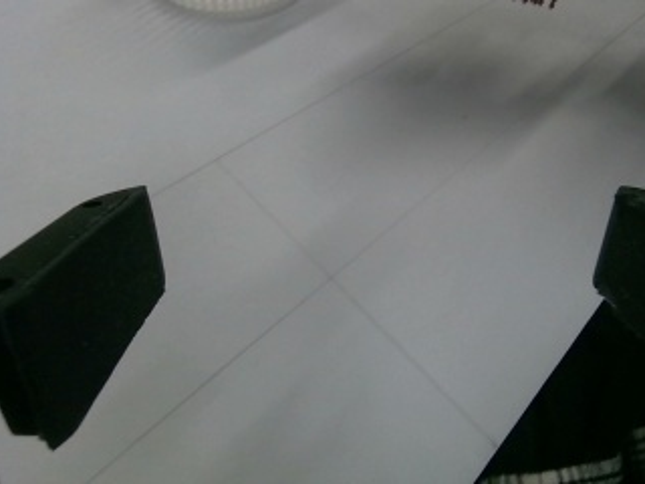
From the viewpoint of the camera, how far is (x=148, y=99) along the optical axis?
26.0 centimetres

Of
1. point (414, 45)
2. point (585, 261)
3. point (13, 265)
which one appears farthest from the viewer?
point (414, 45)

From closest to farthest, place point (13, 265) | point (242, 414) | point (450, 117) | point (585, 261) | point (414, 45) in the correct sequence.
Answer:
point (13, 265) < point (242, 414) < point (585, 261) < point (450, 117) < point (414, 45)

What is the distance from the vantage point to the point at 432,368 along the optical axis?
0.20 metres

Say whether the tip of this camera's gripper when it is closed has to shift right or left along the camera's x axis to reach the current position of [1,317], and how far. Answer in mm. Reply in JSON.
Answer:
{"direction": "left", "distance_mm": 51}

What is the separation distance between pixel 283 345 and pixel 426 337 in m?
0.07

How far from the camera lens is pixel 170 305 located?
0.20 meters

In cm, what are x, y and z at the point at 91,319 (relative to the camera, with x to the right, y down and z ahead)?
(-3.6, 1.2, 7.0)

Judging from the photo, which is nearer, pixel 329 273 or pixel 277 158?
pixel 329 273

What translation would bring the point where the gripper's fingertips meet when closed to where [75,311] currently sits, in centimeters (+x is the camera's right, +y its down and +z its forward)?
(-4.8, 1.5, -4.0)

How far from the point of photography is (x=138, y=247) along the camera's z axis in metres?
0.08

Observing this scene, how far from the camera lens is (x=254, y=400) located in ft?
0.61

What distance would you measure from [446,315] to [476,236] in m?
0.05

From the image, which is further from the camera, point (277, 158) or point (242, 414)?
point (277, 158)

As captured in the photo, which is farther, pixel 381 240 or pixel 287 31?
pixel 287 31

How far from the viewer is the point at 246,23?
0.989 ft

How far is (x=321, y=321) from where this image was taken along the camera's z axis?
0.21 meters

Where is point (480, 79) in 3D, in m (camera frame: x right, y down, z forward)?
(0.113, -0.116, 0.304)

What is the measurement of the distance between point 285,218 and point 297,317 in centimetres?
5.4

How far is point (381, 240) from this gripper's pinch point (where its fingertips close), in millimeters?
126

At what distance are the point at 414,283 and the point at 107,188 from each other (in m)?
0.16

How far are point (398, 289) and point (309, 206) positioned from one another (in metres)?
0.07

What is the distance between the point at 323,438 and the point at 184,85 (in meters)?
0.21

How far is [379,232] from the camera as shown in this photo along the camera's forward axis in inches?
9.22

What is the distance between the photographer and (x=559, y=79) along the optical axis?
1.037ft

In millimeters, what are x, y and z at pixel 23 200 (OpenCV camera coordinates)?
(-144, -20, 220)

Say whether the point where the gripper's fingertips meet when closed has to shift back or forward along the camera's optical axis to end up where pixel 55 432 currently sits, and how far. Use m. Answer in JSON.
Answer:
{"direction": "back", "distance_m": 0.043}
